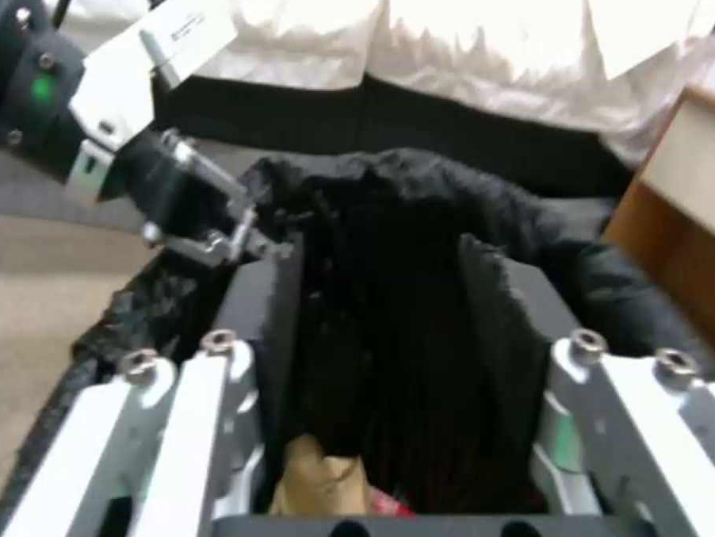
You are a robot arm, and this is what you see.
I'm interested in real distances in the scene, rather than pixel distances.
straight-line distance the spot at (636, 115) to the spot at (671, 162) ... 14.5 centimeters.
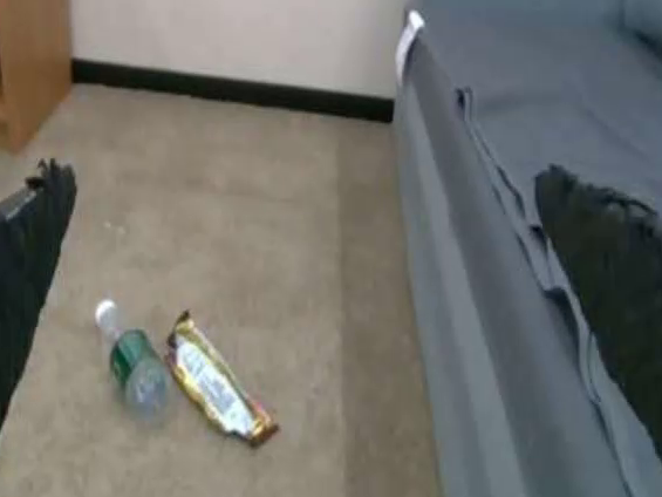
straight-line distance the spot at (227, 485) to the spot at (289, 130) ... 79.8 centimeters.
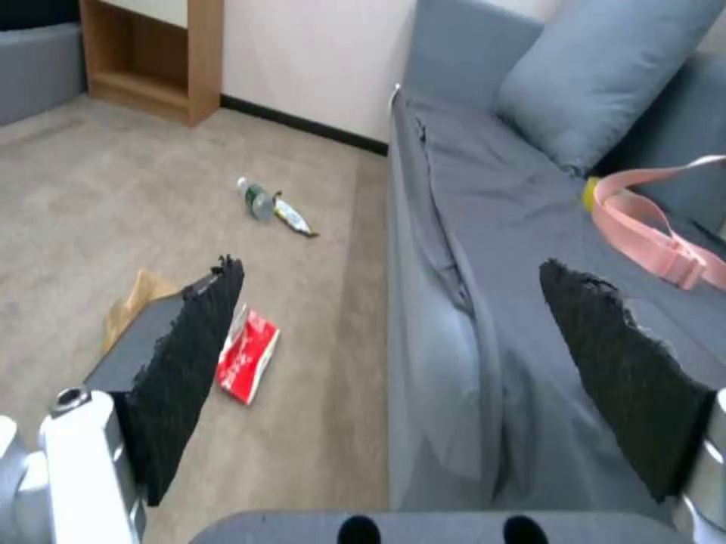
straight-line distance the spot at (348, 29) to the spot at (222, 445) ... 147.2 centimeters.
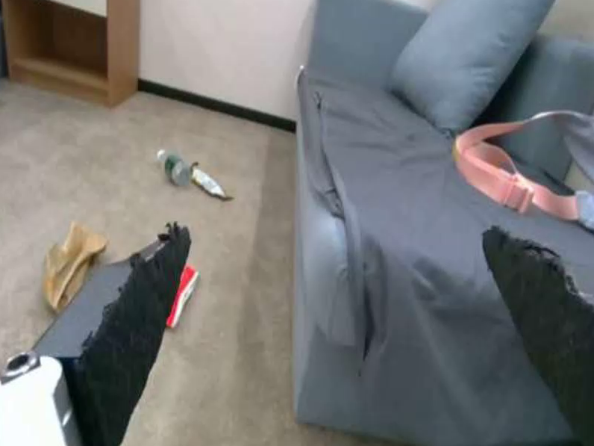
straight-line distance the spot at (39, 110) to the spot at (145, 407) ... 120.8 centimeters.
